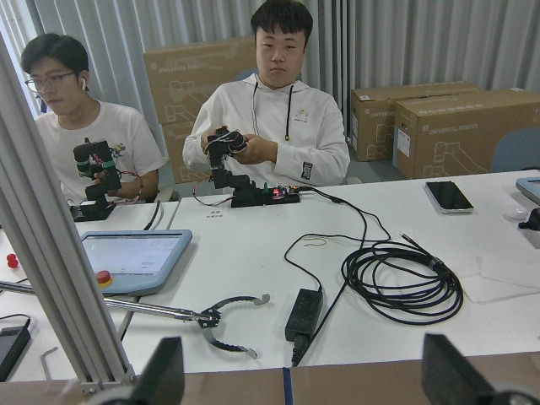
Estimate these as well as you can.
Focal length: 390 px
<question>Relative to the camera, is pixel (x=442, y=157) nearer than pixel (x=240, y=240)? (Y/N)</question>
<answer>N</answer>
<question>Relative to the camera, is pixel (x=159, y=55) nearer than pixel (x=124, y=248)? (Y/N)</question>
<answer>N</answer>
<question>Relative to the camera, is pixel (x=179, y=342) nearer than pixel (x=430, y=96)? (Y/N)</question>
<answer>Y</answer>
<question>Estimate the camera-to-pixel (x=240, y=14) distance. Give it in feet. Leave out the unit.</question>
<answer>9.6</answer>
